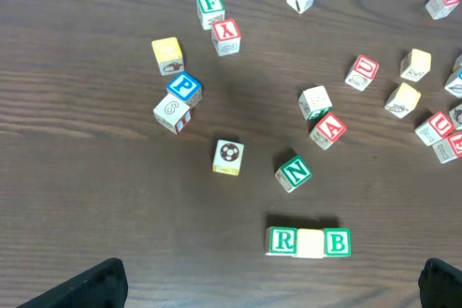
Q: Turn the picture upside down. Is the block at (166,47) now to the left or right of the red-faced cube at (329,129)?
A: right
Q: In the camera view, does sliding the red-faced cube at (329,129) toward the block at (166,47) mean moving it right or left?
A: left
